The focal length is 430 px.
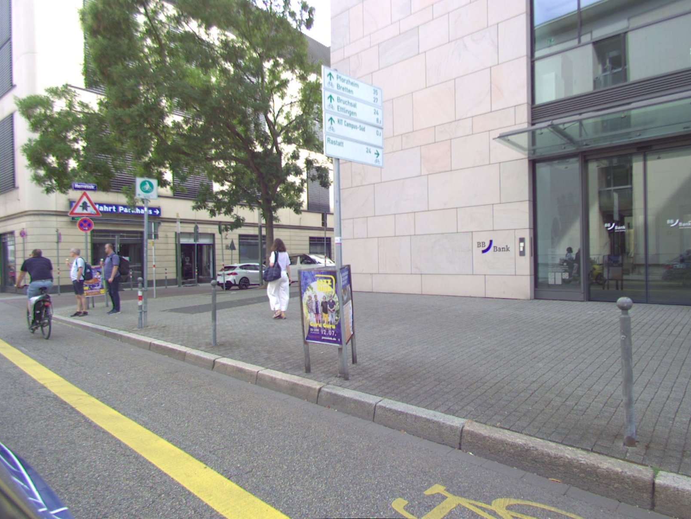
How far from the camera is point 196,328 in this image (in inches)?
348

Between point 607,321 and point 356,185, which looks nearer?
point 607,321

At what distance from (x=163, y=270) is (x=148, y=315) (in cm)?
1837

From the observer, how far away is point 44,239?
2339cm

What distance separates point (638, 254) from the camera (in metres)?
23.7

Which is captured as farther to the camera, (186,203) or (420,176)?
(186,203)

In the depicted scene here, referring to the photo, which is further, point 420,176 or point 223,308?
point 420,176

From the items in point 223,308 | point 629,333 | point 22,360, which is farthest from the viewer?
point 223,308

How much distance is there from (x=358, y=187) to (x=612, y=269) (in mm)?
9933

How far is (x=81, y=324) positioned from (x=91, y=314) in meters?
1.70

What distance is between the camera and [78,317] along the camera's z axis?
11.8 metres

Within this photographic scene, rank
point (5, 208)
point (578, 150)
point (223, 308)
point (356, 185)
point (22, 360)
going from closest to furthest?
1. point (22, 360)
2. point (578, 150)
3. point (223, 308)
4. point (356, 185)
5. point (5, 208)

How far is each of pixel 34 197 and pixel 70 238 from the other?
2.54 m

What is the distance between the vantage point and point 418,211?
12399mm

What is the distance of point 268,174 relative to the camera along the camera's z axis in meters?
17.7

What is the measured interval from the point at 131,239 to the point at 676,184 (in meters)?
31.3

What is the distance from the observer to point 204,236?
30.7 m

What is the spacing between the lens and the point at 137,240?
2710 centimetres

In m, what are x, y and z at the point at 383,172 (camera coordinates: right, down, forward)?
(1.18, -2.61, 13.29)

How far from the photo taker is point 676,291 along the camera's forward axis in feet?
28.3

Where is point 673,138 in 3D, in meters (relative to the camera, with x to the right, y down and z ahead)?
(6.65, -2.39, 8.43)

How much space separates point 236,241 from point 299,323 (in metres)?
25.2

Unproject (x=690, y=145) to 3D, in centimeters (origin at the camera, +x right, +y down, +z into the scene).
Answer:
(696, -223, 835)
